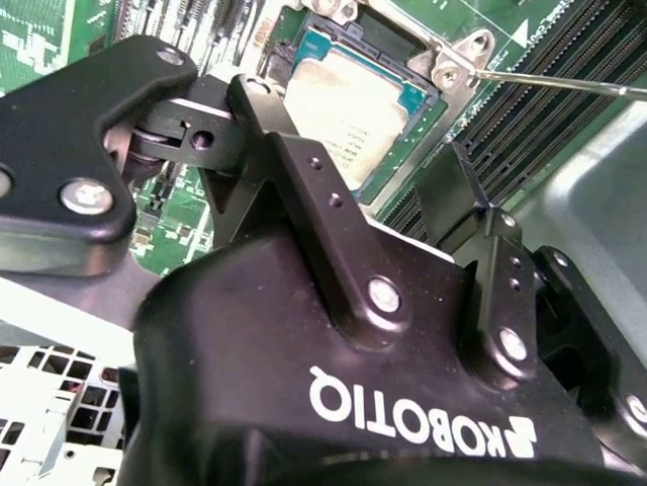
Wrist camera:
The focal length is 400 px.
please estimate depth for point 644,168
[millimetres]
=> 137
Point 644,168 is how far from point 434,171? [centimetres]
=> 7.5
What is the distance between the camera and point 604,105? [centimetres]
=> 14.2
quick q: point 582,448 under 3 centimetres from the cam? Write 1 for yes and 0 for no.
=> 0
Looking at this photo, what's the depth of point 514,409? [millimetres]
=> 66
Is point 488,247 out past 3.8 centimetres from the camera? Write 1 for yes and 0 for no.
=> 1
